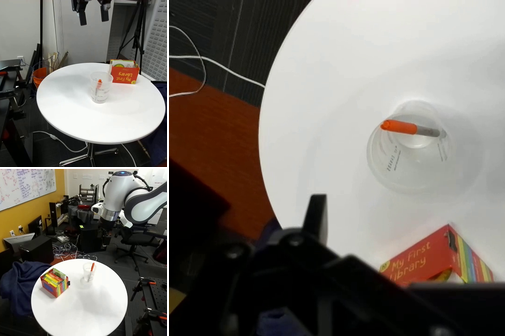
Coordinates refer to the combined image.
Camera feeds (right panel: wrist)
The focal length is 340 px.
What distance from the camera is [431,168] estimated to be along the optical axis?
467 mm

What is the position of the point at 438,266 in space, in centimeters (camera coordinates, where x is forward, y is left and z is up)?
(43.2, -13.0, -12.6)

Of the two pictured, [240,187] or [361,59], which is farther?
[240,187]

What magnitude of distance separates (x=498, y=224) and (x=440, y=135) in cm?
15.6

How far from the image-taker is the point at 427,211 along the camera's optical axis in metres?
0.495

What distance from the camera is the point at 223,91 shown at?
1.339m

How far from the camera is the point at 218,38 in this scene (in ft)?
4.103

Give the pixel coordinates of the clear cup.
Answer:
[417, 174]

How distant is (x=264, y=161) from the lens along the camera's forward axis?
1.791 ft

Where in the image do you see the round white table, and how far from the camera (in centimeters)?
[323,94], 47.4 centimeters

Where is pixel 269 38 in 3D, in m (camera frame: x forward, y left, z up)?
(1.201, 0.232, 0.447)

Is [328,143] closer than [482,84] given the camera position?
No

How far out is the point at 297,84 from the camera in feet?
1.575

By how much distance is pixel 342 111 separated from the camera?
0.476 metres

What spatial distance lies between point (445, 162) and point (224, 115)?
1.114 meters

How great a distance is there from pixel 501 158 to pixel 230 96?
112.6 centimetres

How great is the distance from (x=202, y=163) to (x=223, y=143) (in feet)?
0.527

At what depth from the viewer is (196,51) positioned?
1297 mm

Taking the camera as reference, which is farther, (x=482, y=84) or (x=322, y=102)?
(x=322, y=102)
